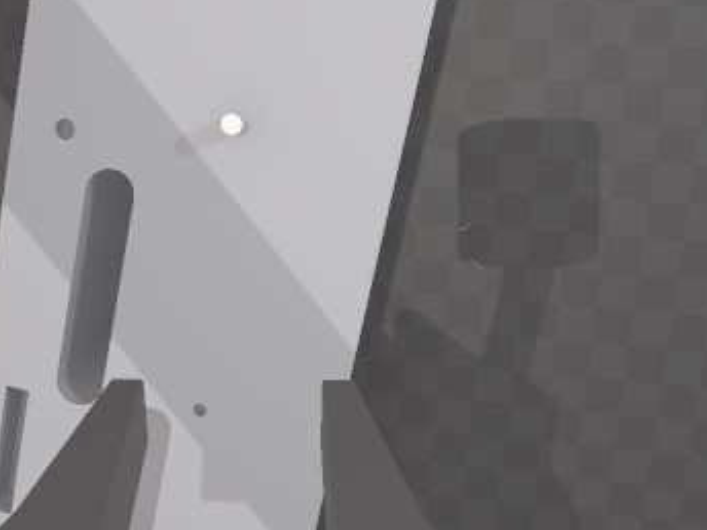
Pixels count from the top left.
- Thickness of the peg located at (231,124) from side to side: 0.6 cm
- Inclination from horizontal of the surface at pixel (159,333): 0°
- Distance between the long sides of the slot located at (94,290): 1.4 cm
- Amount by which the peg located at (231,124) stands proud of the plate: 0.8 cm
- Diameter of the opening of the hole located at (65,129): 0.6 cm
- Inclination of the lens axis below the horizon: 79°
